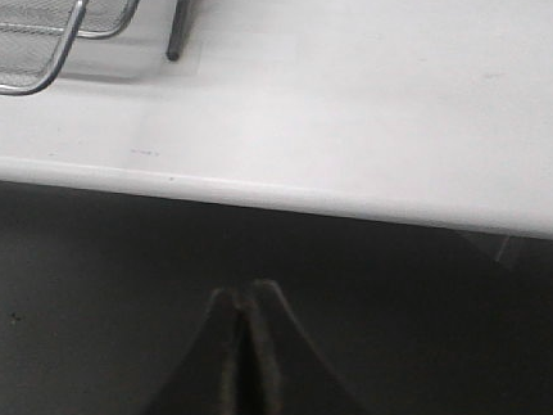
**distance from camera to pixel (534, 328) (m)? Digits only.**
1.142

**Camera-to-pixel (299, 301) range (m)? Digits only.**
1.167

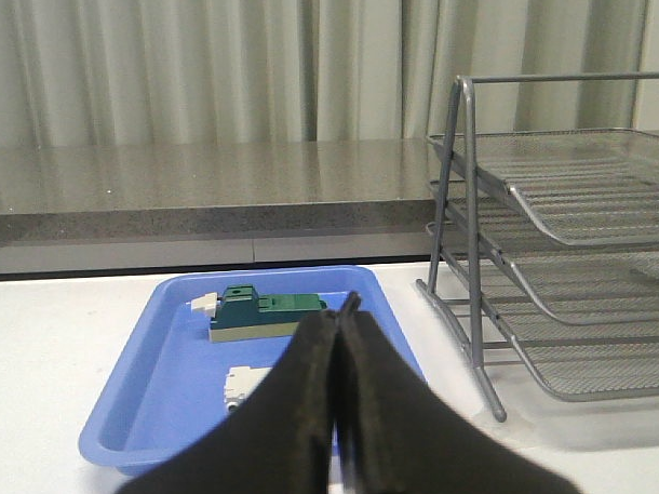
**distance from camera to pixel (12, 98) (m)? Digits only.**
1.143

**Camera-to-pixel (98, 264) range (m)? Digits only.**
0.749

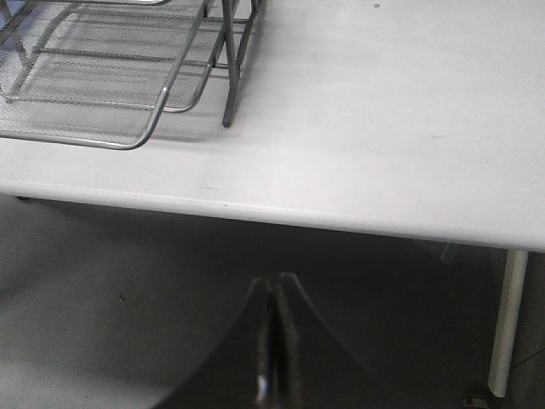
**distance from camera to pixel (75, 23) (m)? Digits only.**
0.623

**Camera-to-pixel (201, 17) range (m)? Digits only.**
0.405

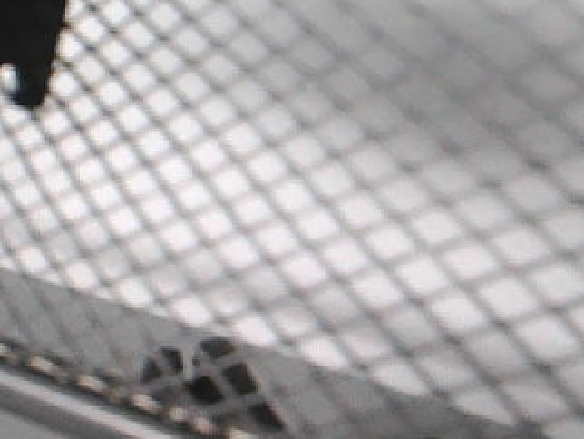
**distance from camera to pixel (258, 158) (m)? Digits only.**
0.188

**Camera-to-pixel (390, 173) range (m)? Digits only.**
0.175

